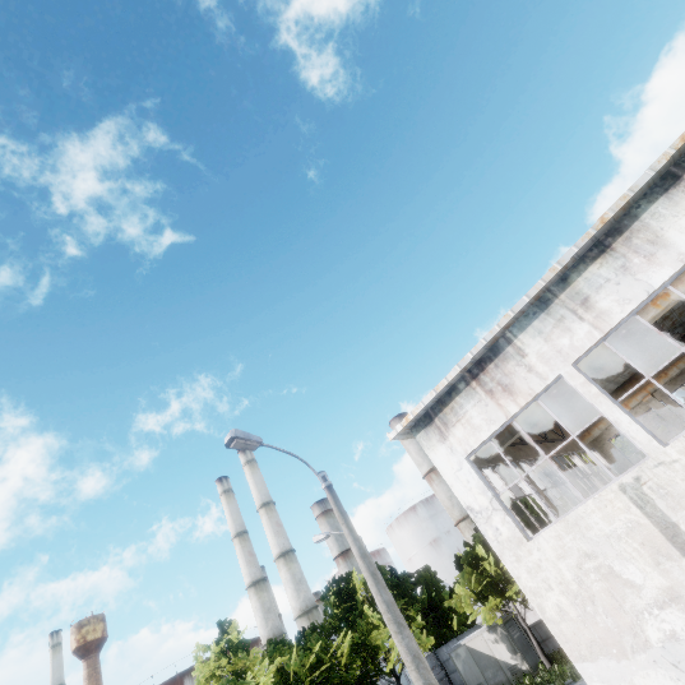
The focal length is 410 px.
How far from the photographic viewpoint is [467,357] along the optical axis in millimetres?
12688

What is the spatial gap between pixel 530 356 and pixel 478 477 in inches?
152

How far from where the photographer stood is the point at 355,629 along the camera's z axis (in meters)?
24.2

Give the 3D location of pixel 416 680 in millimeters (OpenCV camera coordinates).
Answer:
(1423, 6530, 8174)

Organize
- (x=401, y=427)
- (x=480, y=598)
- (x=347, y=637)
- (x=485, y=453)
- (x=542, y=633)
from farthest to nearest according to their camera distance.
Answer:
(x=542, y=633), (x=480, y=598), (x=347, y=637), (x=485, y=453), (x=401, y=427)

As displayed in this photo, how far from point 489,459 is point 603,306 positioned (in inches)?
280

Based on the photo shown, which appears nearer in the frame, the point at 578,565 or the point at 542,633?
the point at 578,565

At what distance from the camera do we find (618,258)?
10.7 metres

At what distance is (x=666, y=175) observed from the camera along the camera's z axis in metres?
10.3

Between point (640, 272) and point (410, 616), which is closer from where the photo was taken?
point (640, 272)

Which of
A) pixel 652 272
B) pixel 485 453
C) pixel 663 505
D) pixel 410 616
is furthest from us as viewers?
pixel 410 616

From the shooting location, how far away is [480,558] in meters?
28.9

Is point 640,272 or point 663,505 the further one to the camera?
point 640,272

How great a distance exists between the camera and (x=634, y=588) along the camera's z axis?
9.73m

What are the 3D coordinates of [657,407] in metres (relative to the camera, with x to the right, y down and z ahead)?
(16.35, 3.36, 22.15)

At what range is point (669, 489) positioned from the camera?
31.3ft

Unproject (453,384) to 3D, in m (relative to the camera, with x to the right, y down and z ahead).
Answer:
(3.56, 1.34, 13.36)

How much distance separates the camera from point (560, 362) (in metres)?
11.3

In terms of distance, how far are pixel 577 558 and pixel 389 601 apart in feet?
16.5

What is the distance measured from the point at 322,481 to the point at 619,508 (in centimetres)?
708

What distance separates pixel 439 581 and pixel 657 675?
123 feet

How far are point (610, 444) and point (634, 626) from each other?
18925 millimetres

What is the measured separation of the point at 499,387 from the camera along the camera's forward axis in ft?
40.5
